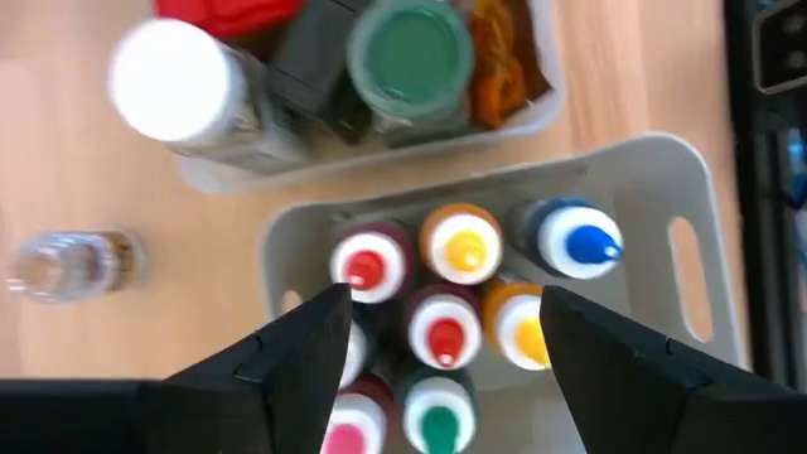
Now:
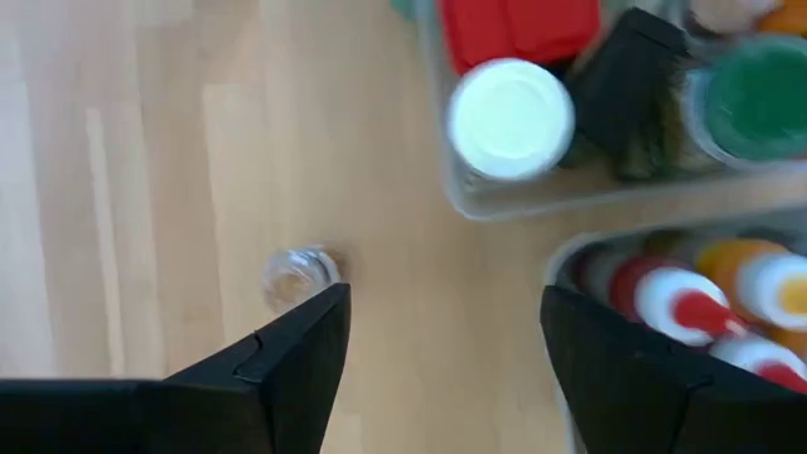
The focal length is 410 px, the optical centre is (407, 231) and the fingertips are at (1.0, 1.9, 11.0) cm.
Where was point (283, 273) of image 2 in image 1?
[28, 255]
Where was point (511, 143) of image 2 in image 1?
[174, 101]
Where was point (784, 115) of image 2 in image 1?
[426, 75]
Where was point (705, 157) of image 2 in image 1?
[389, 119]
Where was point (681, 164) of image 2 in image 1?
[378, 129]
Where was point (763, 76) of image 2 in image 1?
[394, 35]
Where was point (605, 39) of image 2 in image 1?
[305, 5]
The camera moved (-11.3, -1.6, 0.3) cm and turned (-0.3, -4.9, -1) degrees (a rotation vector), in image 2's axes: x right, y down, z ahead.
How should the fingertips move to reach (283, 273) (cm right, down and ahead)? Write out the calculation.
In image 1: (28, 255)
Lens distortion: small
Corrected for the turn = (28, 255) rotated by (0.3, 4.9, 1) degrees = (88, 245)
Parallax in x = 88 − 283 = -195 px
Pixels from centre = 88 − 407 = -319 px
Depth = (focal length × move right − pixels from centre × move ahead) ÷ parallax = (410 × (-11.3) − (-319) × 0.3) ÷ (-195) = (-4633 − (-95.7)) ÷ (-195) = -4537.3 ÷ (-195) = 23.3 cm
Right of the camera = (x − centre x) × depth ÷ focal length = (283 − 407) × 23.3 ÷ 410 = -7.0 cm
Down from the camera = (y − centre y) × depth ÷ focal length = (273 − 231) × 23.3 ÷ 410 = 2.4 cm
From the fingertips = (right, down, depth) − fingertips = (-7.0, 2.4, 23.3) − (1.0, 1.9, 11.0) = (-8.0, 0.5, 12.3) cm
Between the fingers? no
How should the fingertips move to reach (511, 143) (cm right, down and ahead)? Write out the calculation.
In image 1: (174, 101)
Lens distortion: small
Corrected for the turn = (174, 101) rotated by (0.3, 4.9, 1) degrees = (220, 101)
Parallax in x = 220 − 511 = -291 px
Pixels from centre = 220 − 407 = -187 px
Depth = (focal length × move right − pixels from centre × move ahead) ÷ parallax = (410 × (-11.3) − (-187) × 0.3) ÷ (-291) = (-4633 − (-56.1)) ÷ (-291) = -4576.9 ÷ (-291) = 15.7 cm
Right of the camera = (x − centre x) × depth ÷ focal length = (511 − 407) × 15.7 ÷ 410 = 4.0 cm
Down from the camera = (y − centre y) × depth ÷ focal length = (143 − 231) × 15.7 ÷ 410 = -3.4 cm
From the fingertips = (right, down, depth) − fingertips = (4.0, -3.4, 15.7) − (1.0, 1.9, 11.0) = (3.0, -5.3, 4.7) cm
Between the fingers? no
